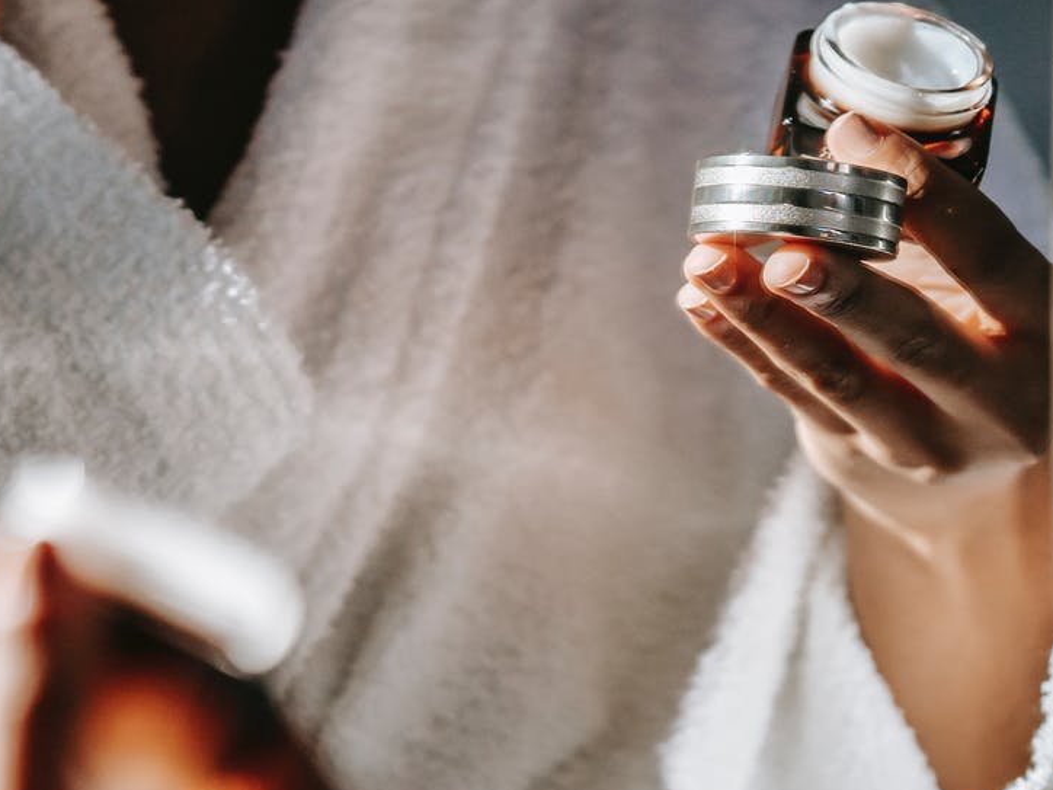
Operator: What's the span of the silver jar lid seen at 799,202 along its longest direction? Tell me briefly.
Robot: About 2.4 inches, I think.
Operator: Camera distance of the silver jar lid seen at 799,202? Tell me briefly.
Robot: About 15.7 inches.
